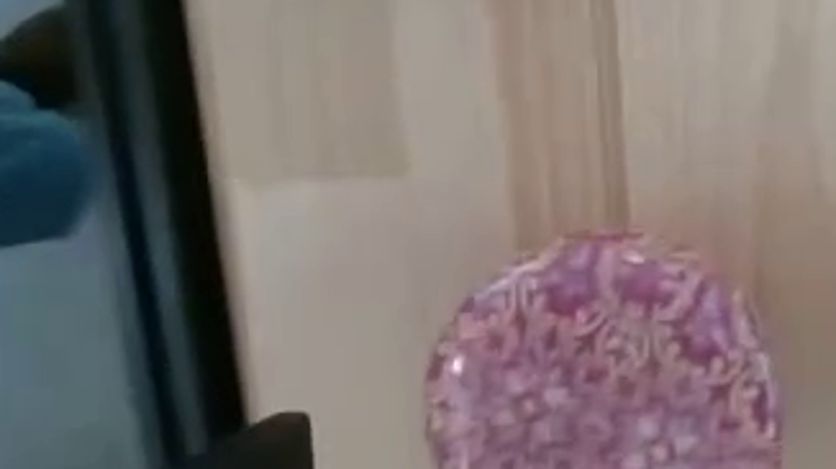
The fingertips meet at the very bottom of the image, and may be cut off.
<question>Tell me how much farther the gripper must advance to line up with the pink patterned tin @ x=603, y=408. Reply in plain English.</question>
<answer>I'd say 2.8 cm.</answer>
